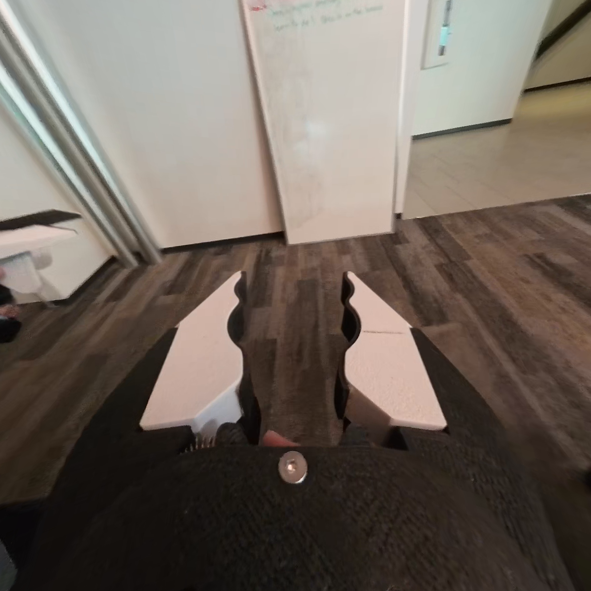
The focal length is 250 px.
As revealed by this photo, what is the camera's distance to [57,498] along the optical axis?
0.049 metres

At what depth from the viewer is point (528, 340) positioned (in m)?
1.125

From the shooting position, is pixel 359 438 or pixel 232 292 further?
pixel 232 292

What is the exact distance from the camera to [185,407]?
6.6cm

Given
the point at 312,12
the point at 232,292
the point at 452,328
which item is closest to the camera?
the point at 232,292

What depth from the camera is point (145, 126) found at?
1713mm

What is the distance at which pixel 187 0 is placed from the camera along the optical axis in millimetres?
1336

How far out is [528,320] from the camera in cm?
120.2

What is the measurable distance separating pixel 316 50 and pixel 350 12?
226 mm

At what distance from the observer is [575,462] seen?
0.789m

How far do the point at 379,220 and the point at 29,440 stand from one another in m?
2.409

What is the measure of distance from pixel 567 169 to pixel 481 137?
5.286ft

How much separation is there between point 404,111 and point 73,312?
273.2 cm

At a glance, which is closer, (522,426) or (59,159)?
(522,426)

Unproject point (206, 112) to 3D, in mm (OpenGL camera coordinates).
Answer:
(-592, 1221, -1654)

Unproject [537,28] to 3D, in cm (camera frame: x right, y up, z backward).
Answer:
(316.0, 348.9, -324.0)

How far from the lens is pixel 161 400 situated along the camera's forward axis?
0.067 metres

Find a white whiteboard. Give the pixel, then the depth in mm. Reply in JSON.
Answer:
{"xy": [332, 127], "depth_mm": 1625}
